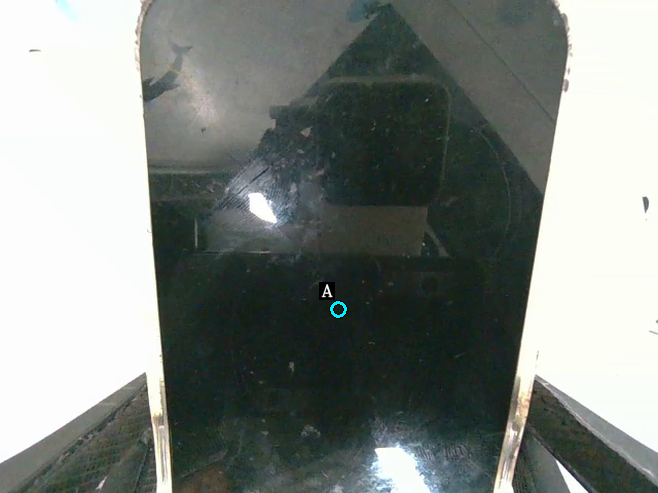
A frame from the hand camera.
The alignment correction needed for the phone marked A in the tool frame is 0.1 centimeters to the right and 2.8 centimeters up.
